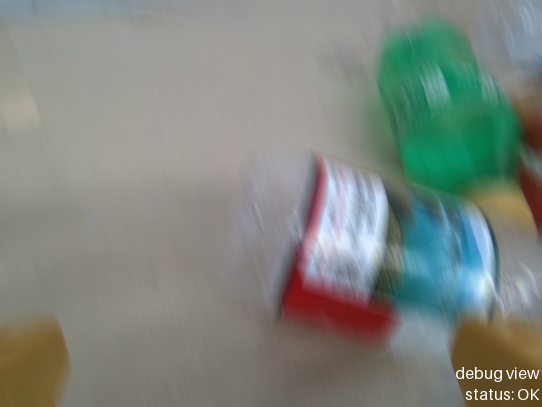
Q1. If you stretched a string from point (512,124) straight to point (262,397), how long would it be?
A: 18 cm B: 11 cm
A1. A

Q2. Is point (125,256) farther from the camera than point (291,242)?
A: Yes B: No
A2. A

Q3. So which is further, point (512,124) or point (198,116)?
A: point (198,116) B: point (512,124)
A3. A

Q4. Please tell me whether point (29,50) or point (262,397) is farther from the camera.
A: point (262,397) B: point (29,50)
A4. B

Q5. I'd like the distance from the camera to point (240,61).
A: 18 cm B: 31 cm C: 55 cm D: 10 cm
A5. B

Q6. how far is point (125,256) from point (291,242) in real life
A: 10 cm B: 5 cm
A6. A

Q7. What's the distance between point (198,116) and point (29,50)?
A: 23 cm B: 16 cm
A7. B

